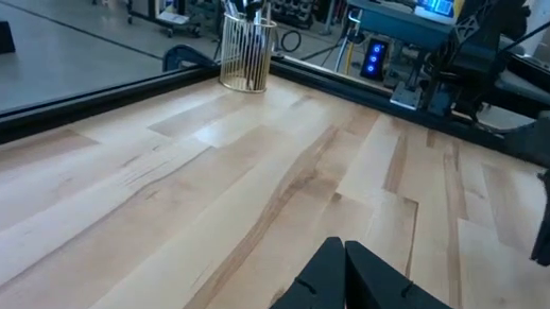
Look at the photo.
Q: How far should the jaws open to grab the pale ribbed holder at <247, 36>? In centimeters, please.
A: The estimated width of the pale ribbed holder at <247, 36> is 7.4 centimeters.
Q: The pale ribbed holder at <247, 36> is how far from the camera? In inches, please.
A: The pale ribbed holder at <247, 36> has a depth from the camera of 20.0 inches.
